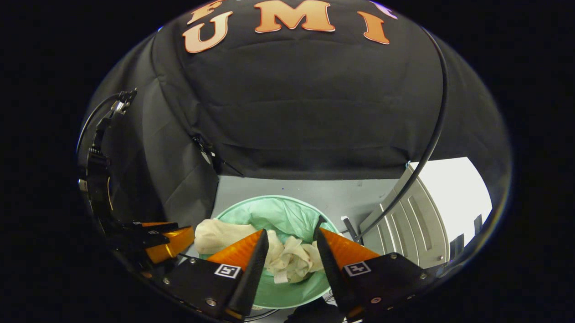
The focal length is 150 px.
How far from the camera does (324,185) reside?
1.003 metres

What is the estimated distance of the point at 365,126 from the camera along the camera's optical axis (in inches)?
28.35

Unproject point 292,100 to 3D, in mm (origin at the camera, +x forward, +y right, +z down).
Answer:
(659, 25, -343)

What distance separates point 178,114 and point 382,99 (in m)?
1.196

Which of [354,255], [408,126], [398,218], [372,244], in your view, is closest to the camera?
[354,255]

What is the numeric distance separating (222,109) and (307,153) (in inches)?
23.21

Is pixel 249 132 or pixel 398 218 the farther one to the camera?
pixel 249 132

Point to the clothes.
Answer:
(288, 261)

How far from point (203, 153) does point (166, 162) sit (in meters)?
0.311

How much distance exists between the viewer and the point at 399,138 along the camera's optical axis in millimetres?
738

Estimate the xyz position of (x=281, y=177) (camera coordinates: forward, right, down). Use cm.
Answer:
(105.3, -4.5, 13.4)

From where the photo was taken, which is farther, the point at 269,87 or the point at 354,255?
the point at 269,87

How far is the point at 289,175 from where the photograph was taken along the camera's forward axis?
1.028 meters

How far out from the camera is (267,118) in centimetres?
74.2

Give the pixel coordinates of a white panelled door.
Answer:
(412, 229)

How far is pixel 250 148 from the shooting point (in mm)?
893

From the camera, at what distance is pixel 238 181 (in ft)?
3.592

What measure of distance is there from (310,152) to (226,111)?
56.8 cm

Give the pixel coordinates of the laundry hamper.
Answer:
(288, 295)

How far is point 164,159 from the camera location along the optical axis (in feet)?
2.137
